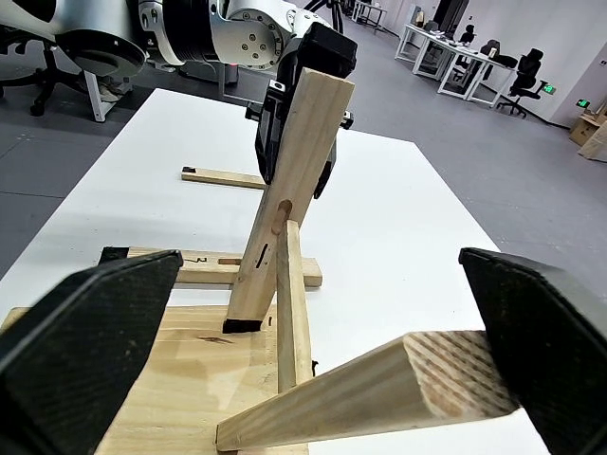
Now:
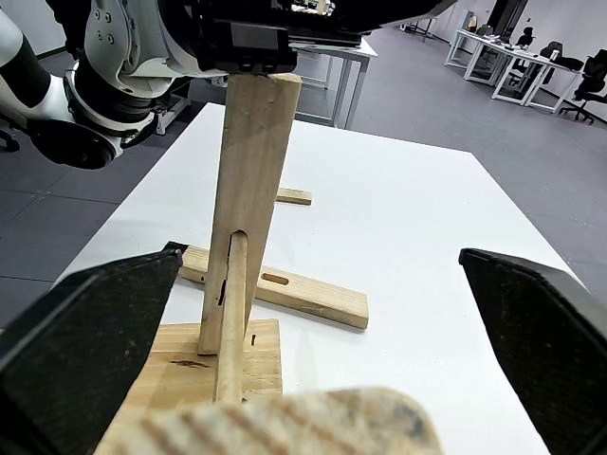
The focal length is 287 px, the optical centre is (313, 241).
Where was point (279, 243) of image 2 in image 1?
[241, 224]
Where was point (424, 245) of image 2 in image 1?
[372, 224]
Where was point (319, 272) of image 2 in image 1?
hidden
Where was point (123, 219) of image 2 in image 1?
[80, 204]
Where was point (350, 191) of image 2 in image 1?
hidden
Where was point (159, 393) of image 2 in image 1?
hidden
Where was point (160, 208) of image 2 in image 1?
[118, 193]
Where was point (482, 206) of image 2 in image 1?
[422, 190]
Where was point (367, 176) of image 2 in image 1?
hidden
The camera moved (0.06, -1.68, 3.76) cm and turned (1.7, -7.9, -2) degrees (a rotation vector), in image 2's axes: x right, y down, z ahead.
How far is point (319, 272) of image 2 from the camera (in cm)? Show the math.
In image 1: hidden, so can't triangulate
Depth by eye ~ 37.3 cm
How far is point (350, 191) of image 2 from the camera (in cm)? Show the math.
In image 1: hidden, so can't triangulate
Depth by eye ~ 53.4 cm
